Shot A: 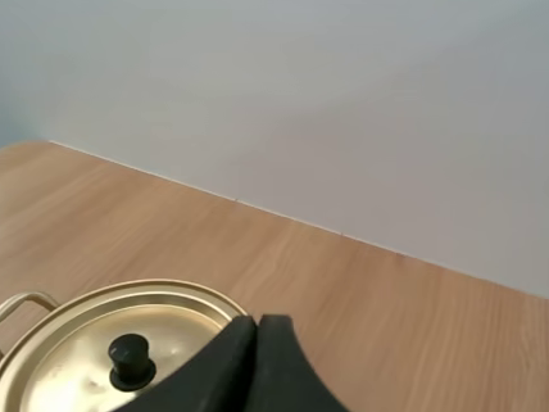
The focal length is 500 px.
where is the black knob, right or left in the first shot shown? left
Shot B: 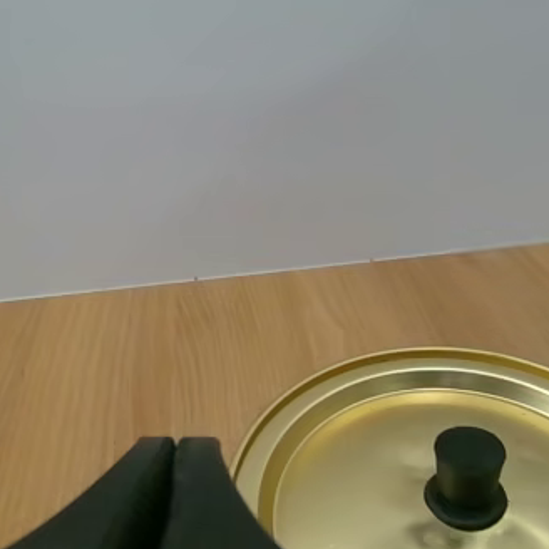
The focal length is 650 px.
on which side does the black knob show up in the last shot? right
